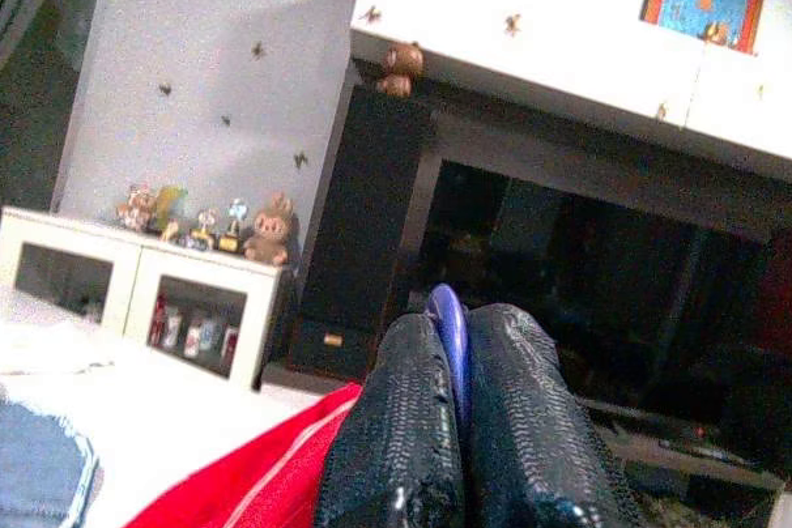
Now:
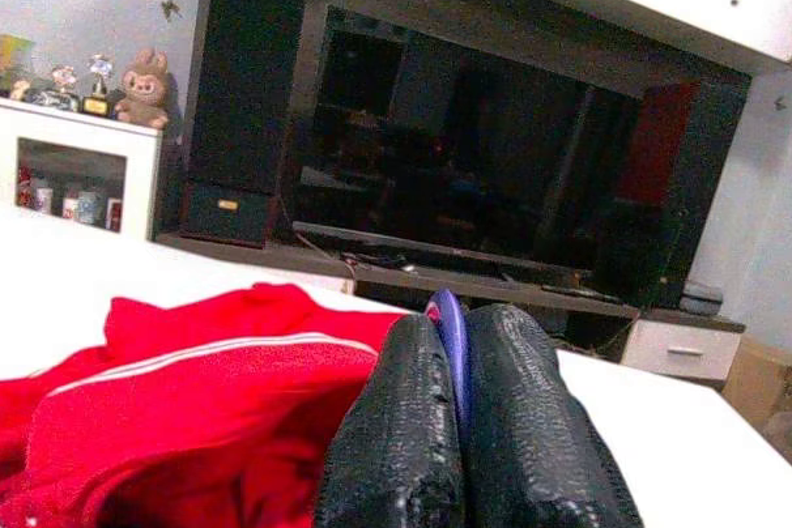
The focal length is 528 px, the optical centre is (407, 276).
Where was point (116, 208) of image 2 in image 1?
[233, 338]
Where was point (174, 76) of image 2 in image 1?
[298, 217]
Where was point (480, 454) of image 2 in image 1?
on the gripper
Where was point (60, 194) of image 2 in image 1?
[187, 320]
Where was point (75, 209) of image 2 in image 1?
[197, 337]
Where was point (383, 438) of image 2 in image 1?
on the gripper
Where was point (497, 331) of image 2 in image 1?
on the gripper
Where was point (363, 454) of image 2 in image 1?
on the gripper
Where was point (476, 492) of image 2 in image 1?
on the gripper
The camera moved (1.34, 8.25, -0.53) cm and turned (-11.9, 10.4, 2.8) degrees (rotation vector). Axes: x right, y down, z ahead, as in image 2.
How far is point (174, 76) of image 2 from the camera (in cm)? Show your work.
Match in image 1: (298, 217)
Lens distortion: small
Without the rotation = (298, 217) rotated by (11.9, -10.4, -2.8) degrees = (179, 103)
Parallax in y = 103 - 76 = 27 px
Pixels from centre = 103 - 276 = -173 px
Depth = (focal length × move down - pixels from centre × move ahead) / parallax = (528 × 8.25 - (-173) × (-0.53)) / 27 = (4356 - 91.69) / 27 = 4264.31 / 27 = 157.9 cm
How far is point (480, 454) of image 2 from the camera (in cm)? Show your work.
Match in image 1: it moves with the camera, so can't triangulate
Depth ≈ 6.6 cm
